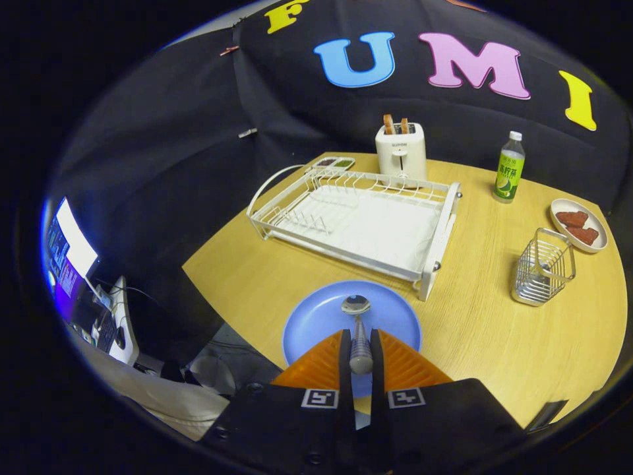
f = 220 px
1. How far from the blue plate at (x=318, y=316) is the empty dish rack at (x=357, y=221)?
249 millimeters.
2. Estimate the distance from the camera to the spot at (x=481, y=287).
256 millimeters.
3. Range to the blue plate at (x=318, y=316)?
304 millimeters.
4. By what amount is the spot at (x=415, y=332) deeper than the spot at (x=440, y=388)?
179 millimeters.
